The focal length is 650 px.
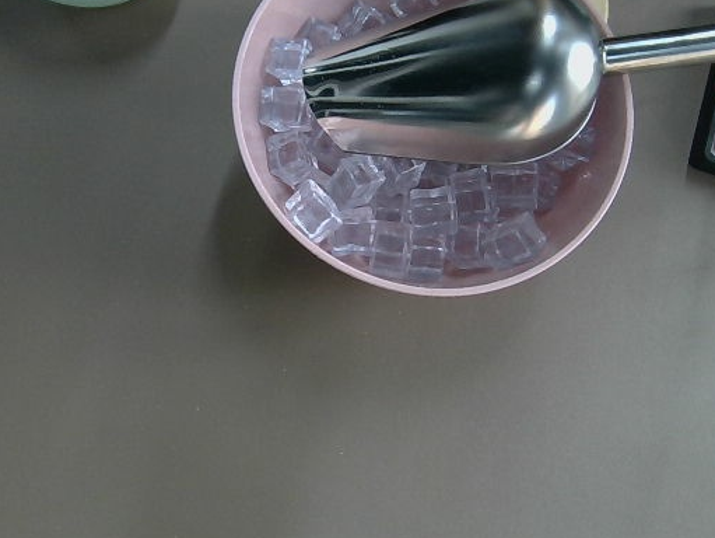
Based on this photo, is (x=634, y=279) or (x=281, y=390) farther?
(x=634, y=279)

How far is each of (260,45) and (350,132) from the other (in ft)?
0.21

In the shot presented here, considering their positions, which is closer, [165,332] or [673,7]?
[165,332]

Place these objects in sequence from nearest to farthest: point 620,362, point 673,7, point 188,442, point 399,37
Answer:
point 399,37 → point 188,442 → point 620,362 → point 673,7

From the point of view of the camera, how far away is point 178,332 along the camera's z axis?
37.9 cm

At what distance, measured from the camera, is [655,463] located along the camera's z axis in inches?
15.07

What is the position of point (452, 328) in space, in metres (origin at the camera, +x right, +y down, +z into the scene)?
(0.057, 0.036, 0.390)

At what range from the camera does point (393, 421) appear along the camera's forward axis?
1.239 ft

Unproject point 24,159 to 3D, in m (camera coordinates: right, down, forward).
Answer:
(-0.203, -0.067, 0.393)

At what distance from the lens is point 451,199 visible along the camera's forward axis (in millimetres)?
347

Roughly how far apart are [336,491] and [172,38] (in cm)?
29.8

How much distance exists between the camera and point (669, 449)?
38.5cm

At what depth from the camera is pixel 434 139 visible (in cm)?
32.5

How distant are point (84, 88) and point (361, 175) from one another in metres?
0.20

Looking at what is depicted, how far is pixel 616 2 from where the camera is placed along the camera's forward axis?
44.2 cm

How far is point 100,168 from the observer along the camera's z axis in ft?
1.29

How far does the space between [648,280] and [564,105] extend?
153 millimetres

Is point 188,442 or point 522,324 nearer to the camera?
point 188,442

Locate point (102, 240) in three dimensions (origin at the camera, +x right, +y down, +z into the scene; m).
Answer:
(-0.152, -0.017, 0.387)

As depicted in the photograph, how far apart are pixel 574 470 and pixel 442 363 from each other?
3.81 inches

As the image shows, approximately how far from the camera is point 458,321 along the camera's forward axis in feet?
1.28

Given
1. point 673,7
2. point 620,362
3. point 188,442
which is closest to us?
point 188,442

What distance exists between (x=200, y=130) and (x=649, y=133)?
0.955 feet
